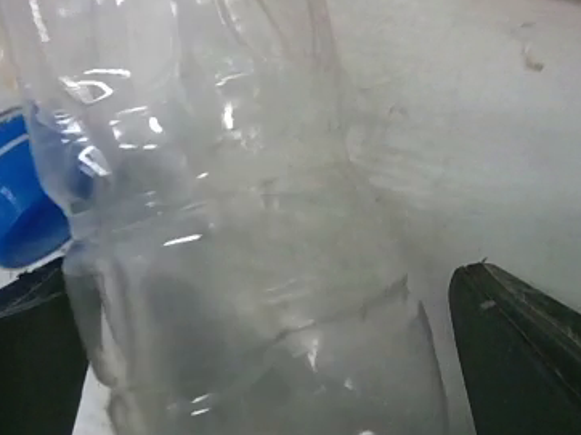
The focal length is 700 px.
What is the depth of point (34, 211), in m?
0.13
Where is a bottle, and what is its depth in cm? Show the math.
Location: (260, 344)
Edge pixels: (75, 227), (344, 142)
Span in the image = √((344 − 75)² + (227 − 142)²) = 282 px
Physical span ≈ 6.3 cm
Depth = focal length × physical span ÷ span in the image = 700 × 6.3 ÷ 282 = 15.6 cm
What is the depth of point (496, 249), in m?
0.15
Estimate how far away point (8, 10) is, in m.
0.17
